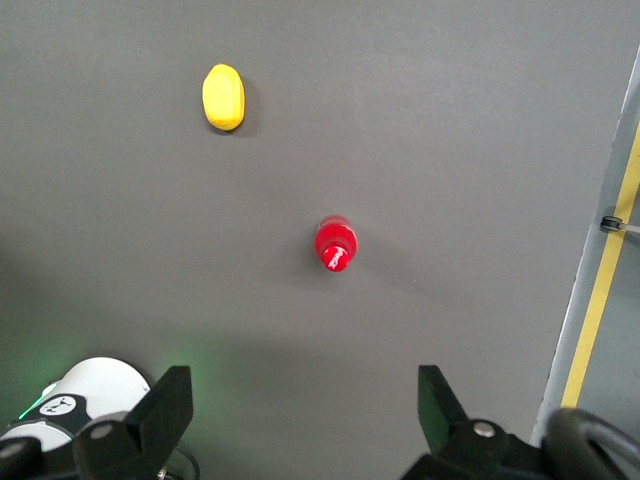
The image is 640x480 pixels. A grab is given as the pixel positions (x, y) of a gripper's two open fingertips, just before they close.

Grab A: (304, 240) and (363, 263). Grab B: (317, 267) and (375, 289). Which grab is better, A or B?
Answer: A

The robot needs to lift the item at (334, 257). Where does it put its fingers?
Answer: [[309, 248], [357, 241]]

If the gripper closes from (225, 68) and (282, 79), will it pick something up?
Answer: No

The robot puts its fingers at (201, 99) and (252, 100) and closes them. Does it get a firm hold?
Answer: Yes

